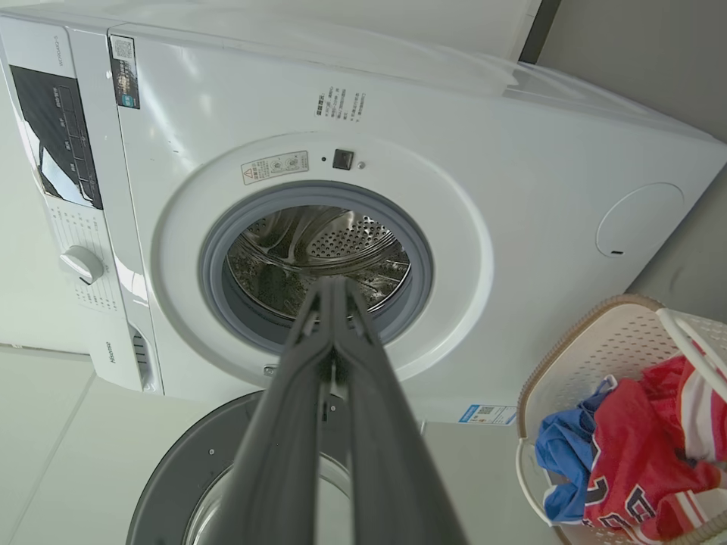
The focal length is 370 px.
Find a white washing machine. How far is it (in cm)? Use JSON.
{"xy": [272, 150], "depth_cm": 42.2}
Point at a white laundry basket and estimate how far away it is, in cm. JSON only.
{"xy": [631, 334], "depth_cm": 47.1}
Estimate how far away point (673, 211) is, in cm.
46.1
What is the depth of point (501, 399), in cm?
71.3
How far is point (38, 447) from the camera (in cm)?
120.6
